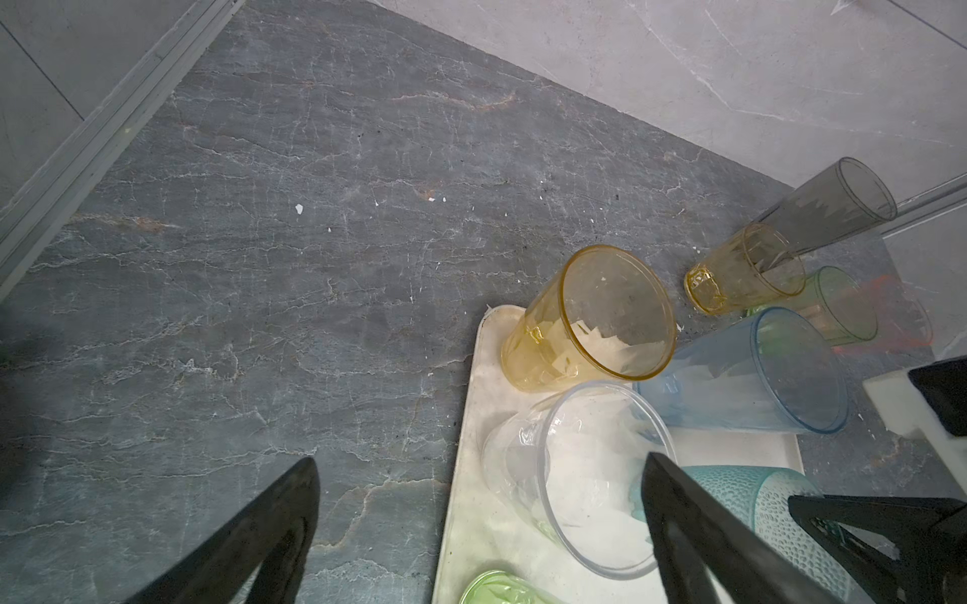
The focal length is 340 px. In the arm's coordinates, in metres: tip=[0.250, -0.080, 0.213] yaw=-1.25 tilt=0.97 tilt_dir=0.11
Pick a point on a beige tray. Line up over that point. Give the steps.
Beige tray: at (488, 539)
Where the gripper would land: (405, 475)
Gap right in the picture ≈ 0.067 m
Gap up in the picture ≈ -0.041 m
Picture right, in the arm's axes = (cos(yaw), sin(yaw)) = (cos(-1.25), sin(-1.25)) = (0.315, -0.949)
Picture up, in the arm's axes = (-sin(yaw), cos(yaw)) = (0.949, 0.315)
Move = gap right · picture right + gap up · picture up = 0.067 · (0.315, -0.949) + (-0.041) · (0.949, 0.315) = (-0.018, -0.076) m
Target = tip + move = (0.250, -0.080) + (-0.018, -0.076) = (0.232, -0.156) m
Length of the move = √((-0.018)² + (-0.076)²) = 0.078 m
Lined up to begin with (within 0.02 m)? 0.078 ≥ 0.02, so no
